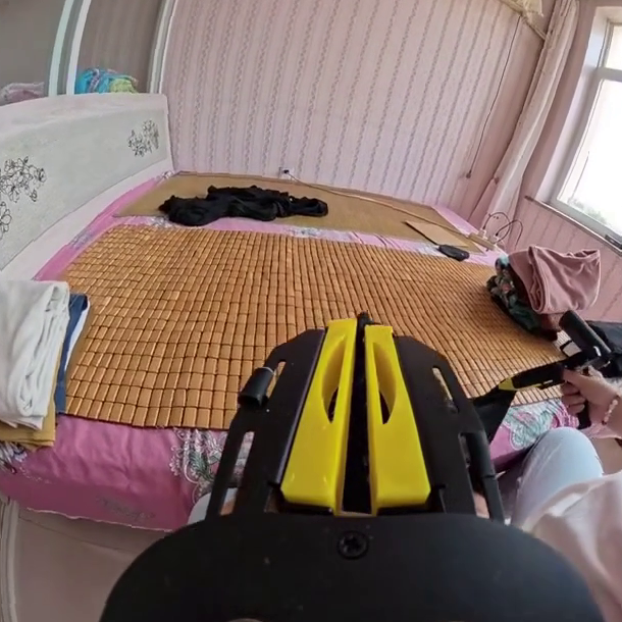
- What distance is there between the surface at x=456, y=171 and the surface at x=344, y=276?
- The 3D distance between the surface at x=456, y=171 and the surface at x=344, y=276 comes to 1.92 metres.
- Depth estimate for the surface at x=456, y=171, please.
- The surface at x=456, y=171 is at a depth of 2.11 metres.
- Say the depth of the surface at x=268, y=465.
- The surface at x=268, y=465 sits 0.07 metres from the camera.
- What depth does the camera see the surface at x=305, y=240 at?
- The surface at x=305, y=240 has a depth from the camera of 1.21 metres.
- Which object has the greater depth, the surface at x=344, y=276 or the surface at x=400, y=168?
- Of the surface at x=344, y=276 and the surface at x=400, y=168, the camera is farther from the surface at x=400, y=168.
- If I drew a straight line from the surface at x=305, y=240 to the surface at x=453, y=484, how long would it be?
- The real-world distance between the surface at x=305, y=240 and the surface at x=453, y=484 is approximately 1.20 metres.
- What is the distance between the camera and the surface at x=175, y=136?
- The distance from the camera to the surface at x=175, y=136 is 1.85 metres.
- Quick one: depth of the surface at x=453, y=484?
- Judging by eye, the surface at x=453, y=484 is 0.06 metres from the camera.
